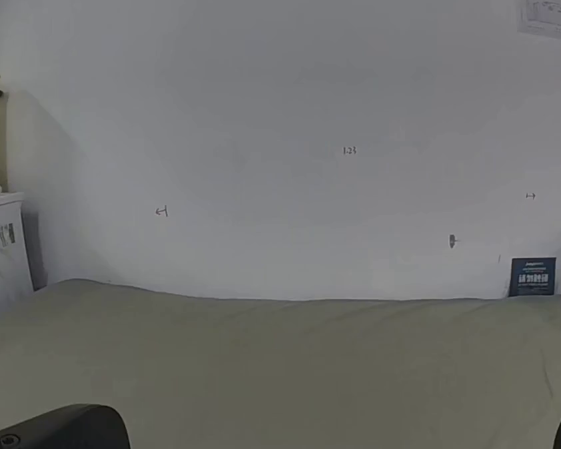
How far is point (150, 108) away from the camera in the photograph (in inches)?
49.12

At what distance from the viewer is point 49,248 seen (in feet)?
4.70

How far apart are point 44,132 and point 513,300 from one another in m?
1.84

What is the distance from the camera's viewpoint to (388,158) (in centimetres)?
112.7

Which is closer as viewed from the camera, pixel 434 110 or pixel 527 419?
pixel 527 419

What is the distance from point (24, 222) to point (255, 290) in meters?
1.08

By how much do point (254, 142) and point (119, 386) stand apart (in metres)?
0.81

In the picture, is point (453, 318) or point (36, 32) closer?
point (453, 318)

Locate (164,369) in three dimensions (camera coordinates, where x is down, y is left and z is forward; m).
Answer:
(0.310, 0.261, 0.771)

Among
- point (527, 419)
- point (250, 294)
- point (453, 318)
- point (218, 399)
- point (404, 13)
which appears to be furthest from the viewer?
point (250, 294)

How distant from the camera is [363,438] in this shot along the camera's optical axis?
1.767 ft

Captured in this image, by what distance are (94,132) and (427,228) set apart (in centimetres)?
123.3

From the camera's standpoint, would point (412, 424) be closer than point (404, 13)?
Yes

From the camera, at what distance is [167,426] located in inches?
22.91

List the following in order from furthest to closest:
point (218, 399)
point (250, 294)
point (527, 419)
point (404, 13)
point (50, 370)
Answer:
point (250, 294) → point (404, 13) → point (50, 370) → point (218, 399) → point (527, 419)

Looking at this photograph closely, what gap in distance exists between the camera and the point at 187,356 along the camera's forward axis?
832 mm

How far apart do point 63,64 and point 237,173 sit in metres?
0.88

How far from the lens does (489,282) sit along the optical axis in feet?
3.69

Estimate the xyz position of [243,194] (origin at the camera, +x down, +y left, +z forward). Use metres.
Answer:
(-0.096, 0.122, 1.232)

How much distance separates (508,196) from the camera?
1.07m

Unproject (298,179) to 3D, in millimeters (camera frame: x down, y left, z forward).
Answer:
(-142, -54, 1191)

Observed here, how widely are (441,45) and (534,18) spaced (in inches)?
14.34

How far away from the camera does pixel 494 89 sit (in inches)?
40.28
